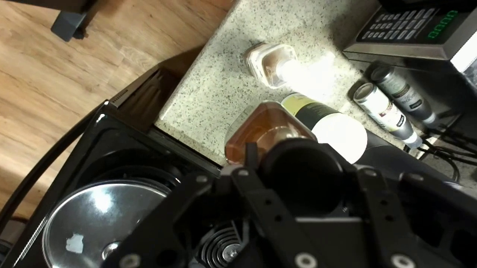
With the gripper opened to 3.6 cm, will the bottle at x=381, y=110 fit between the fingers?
No.
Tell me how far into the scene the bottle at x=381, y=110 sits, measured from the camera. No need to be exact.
60 cm.
